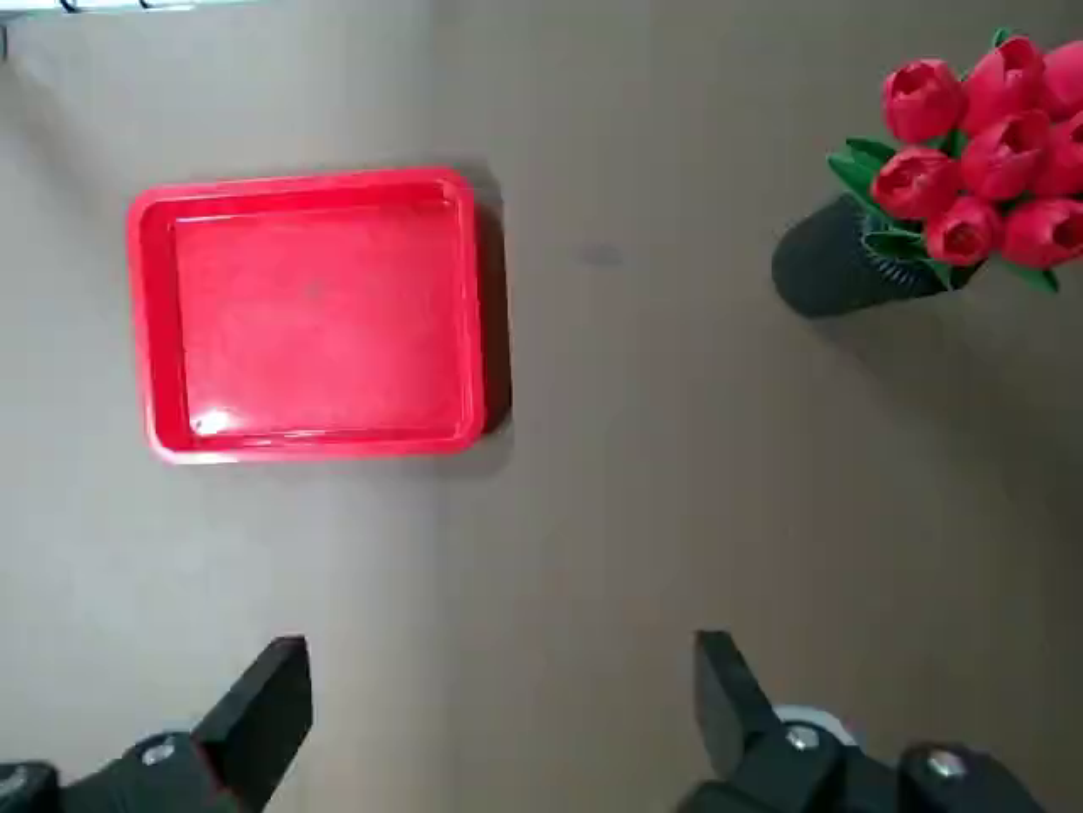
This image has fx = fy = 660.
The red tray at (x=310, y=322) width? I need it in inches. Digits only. 13.0
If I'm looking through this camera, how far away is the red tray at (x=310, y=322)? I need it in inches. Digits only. 25.2
